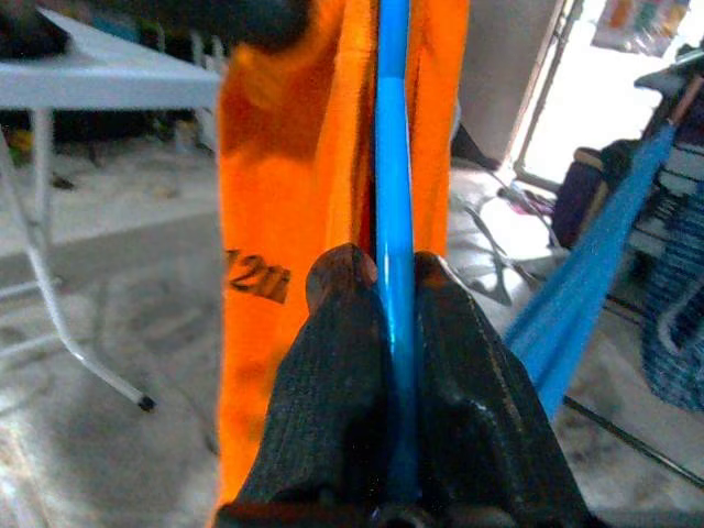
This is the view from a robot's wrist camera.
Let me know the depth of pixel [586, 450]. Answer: 104.6 centimeters
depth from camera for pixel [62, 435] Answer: 88.7 centimeters
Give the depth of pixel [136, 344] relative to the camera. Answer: 110.3 centimeters
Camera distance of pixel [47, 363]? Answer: 101.7 centimeters
